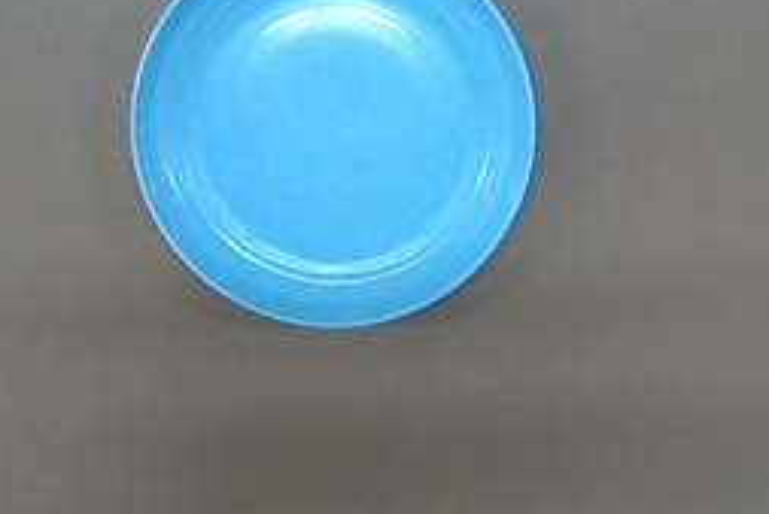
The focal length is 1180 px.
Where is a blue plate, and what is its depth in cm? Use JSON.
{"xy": [332, 86], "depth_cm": 59.0}
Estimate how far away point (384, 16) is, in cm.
58.4
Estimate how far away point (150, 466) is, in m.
0.628
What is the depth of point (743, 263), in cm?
60.9
